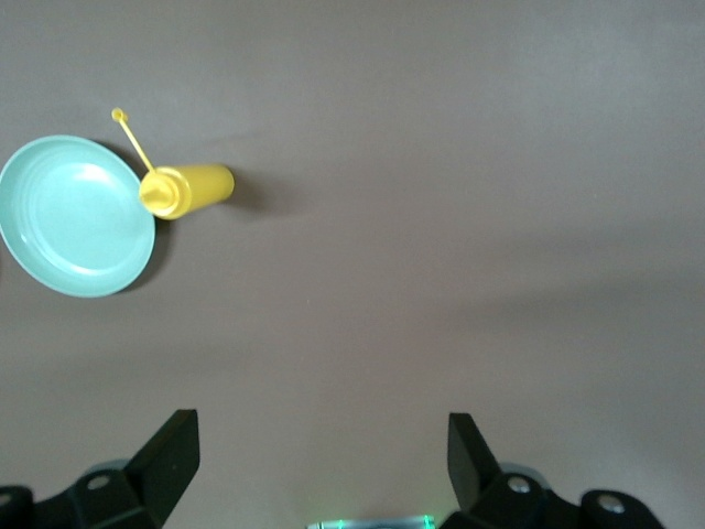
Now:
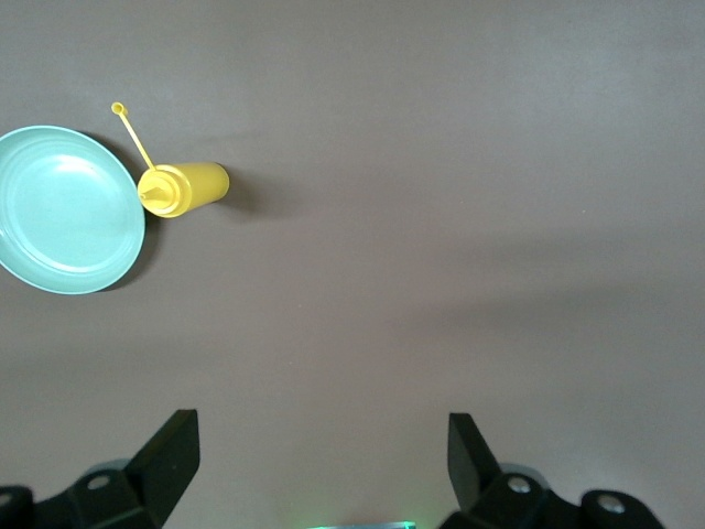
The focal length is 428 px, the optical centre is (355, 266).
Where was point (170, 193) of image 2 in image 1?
[169, 194]
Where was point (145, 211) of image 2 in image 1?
[156, 213]
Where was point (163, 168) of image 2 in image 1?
[162, 170]
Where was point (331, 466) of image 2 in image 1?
[346, 461]
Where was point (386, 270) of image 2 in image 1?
[392, 263]
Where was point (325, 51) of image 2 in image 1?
[322, 47]
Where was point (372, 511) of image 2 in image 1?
[390, 506]
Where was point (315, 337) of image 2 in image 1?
[325, 333]
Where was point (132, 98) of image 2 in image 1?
[139, 105]
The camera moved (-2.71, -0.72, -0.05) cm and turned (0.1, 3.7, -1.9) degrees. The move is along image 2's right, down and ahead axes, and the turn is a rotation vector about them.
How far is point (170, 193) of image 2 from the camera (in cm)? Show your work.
In image 1: (169, 194)
Lens distortion: small
Corrected for the turn = (169, 194) rotated by (-0.1, -3.7, 1.9) degrees = (138, 186)
Shift in x = 138 − 170 = -32 px
Pixels from centre = 138 − 355 = -217 px
Depth = (focal length × move right − pixels from centre × move ahead) ÷ shift = (428 × (-2.71) − (-217) × (-0.05)) ÷ (-32) = (-1159.88 − 10.85) ÷ (-32) = -1170.73 ÷ (-32) = 36.6 cm
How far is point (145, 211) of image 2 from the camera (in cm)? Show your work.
In image 1: (156, 213)
Lens distortion: small
Corrected for the turn = (156, 213) rotated by (-0.1, -3.7, 1.9) degrees = (123, 205)
Shift in x = 123 − 145 = -22 px
Pixels from centre = 123 − 355 = -232 px
Depth = (focal length × move right − pixels from centre × move ahead) ÷ shift = (428 × (-2.71) − (-232) × (-0.05)) ÷ (-22) = (-1159.88 − 11.6) ÷ (-22) = -1171.48 ÷ (-22) = 53.2 cm
